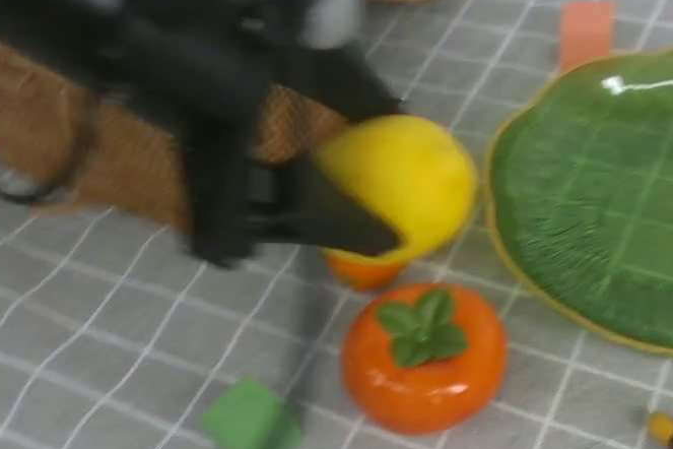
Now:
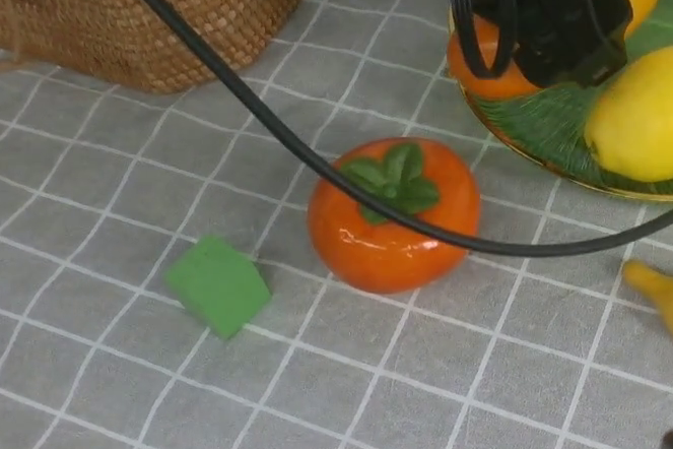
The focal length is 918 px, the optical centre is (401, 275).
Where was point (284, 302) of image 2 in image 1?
[315, 444]
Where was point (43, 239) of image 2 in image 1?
[84, 375]
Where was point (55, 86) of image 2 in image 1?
[108, 227]
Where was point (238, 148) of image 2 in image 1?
[276, 289]
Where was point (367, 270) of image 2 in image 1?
[397, 418]
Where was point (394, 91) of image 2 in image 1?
hidden
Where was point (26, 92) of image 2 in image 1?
[80, 232]
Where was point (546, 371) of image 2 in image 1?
out of view
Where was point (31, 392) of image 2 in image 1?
out of view
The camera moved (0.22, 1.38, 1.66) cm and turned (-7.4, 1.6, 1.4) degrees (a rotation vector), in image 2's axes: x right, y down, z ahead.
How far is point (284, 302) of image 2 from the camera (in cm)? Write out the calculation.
In image 1: (315, 444)
Lens distortion: small
Without the rotation = (315, 444) rotated by (7.4, -1.6, -1.4) degrees = (293, 326)
Shift in y = 326 - 302 = 24 px
Pixels from centre = 326 - 275 = 51 px
Depth = (focal length · move down - pixels from centre · move ahead) / shift = (918 · 1.38 - 51 · 1.66) / 24 = (1266.84 - 84.66) / 24 = 1182.18 / 24 = 49.3 cm
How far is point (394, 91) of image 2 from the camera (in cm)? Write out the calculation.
In image 1: hidden, so can't triangulate
Depth by eye ≈ 55.8 cm
